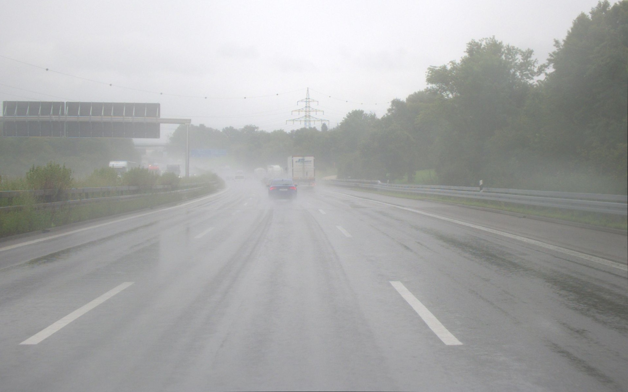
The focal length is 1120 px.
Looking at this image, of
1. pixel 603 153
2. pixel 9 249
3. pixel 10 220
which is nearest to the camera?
pixel 9 249

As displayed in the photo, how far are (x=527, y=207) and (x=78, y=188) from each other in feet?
57.9

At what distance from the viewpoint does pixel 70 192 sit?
36.8 metres

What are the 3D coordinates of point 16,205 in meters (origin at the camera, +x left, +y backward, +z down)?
(8.24, -31.23, 0.37)

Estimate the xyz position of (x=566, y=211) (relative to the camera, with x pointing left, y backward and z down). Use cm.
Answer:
(-880, -3867, 66)

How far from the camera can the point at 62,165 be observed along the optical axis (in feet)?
120

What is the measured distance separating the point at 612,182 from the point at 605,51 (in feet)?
66.3

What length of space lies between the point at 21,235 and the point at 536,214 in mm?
18931

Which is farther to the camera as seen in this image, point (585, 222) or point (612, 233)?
point (585, 222)

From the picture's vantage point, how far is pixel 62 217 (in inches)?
1321

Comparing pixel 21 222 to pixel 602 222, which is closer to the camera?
pixel 21 222

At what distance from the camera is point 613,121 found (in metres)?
73.0

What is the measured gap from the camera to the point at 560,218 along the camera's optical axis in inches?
1439

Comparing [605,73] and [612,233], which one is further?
[605,73]

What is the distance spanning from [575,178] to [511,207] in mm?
15506

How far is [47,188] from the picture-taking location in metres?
36.5

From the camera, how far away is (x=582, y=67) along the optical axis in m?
77.8

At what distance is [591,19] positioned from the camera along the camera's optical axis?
78.1 metres

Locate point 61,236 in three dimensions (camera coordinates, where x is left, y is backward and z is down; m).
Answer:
(6.41, -28.64, 1.14)

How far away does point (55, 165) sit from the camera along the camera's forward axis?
3670 cm

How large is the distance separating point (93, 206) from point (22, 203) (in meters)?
8.52

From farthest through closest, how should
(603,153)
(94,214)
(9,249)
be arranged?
1. (603,153)
2. (94,214)
3. (9,249)

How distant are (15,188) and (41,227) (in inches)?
166
